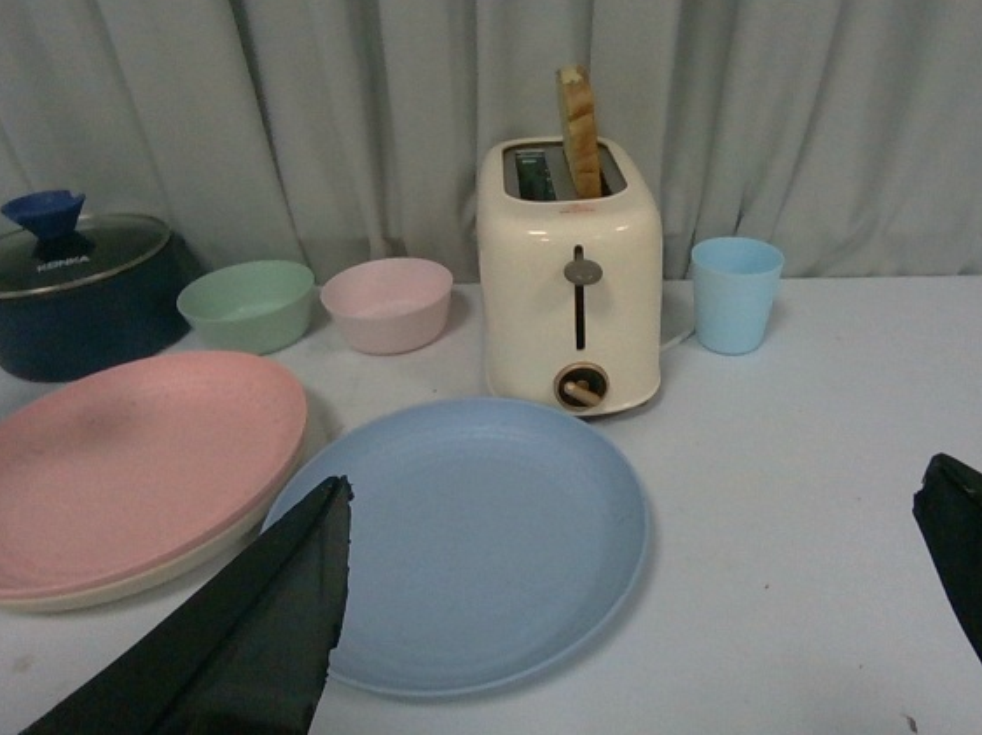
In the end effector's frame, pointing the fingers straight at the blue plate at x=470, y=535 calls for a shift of 5.7 centimeters left and 25.4 centimeters down.
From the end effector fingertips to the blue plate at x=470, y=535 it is 34.6 centimeters.
